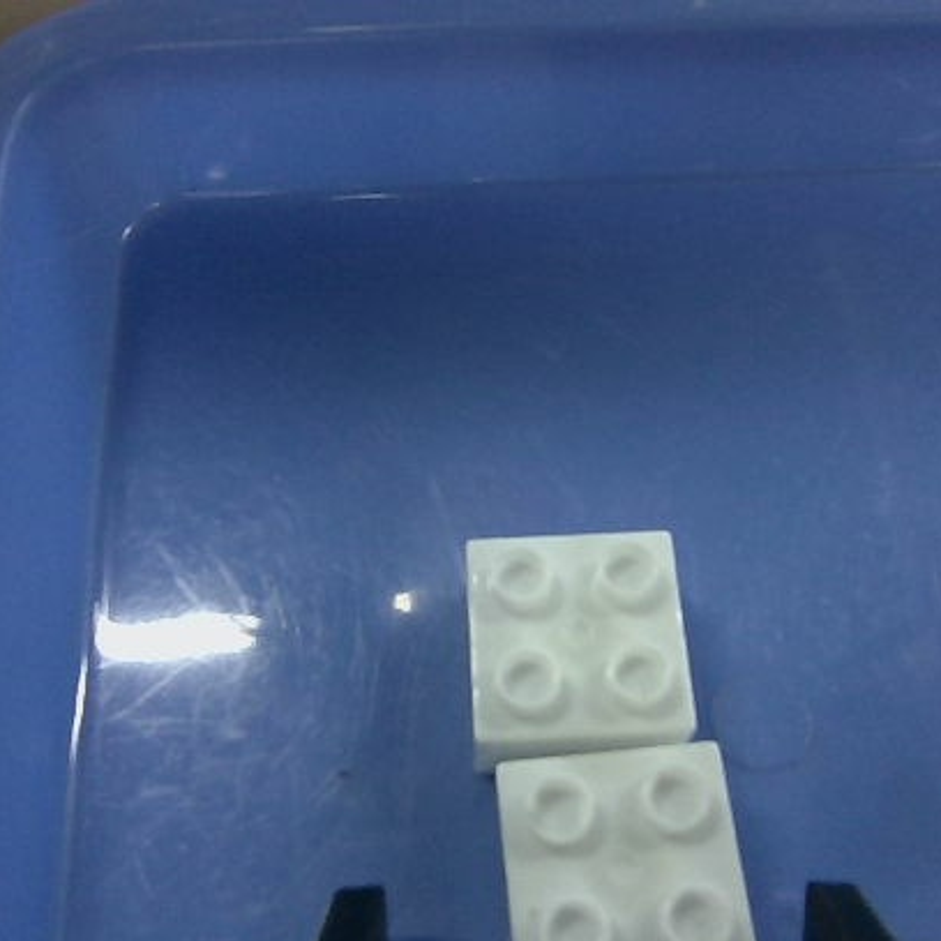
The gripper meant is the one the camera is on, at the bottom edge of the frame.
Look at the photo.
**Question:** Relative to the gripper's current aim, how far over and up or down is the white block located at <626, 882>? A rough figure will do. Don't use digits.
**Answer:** four millimetres right / fourteen millimetres up

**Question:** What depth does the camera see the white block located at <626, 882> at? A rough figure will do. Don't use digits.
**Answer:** one hundred forty-six millimetres

